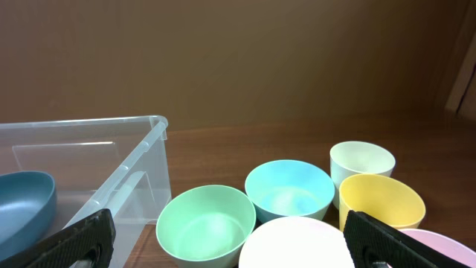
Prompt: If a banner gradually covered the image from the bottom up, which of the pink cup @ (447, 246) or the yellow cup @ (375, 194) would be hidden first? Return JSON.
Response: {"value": "the pink cup"}

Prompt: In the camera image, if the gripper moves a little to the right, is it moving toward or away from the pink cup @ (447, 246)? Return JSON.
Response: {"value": "toward"}

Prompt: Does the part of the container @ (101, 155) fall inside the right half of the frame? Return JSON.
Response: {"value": "no"}

